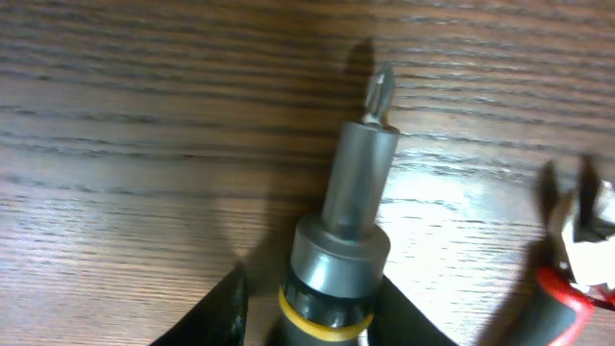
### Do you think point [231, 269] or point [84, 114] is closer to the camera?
Point [84, 114] sits closer.

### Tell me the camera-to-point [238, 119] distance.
Roughly 73 mm from the viewpoint.

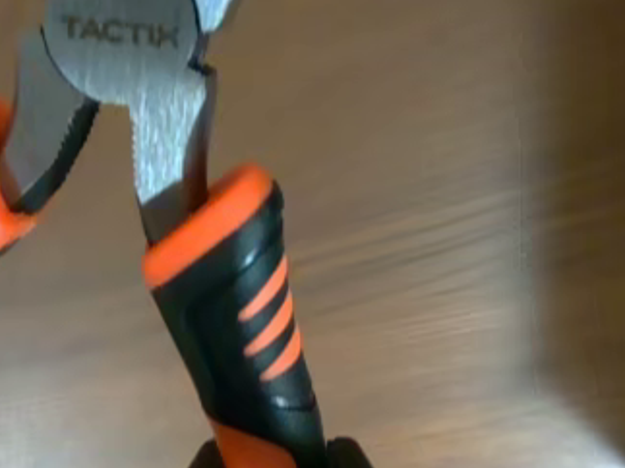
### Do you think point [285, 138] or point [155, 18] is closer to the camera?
Point [155, 18] sits closer.

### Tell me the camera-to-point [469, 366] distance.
Roughly 247 mm from the viewpoint.

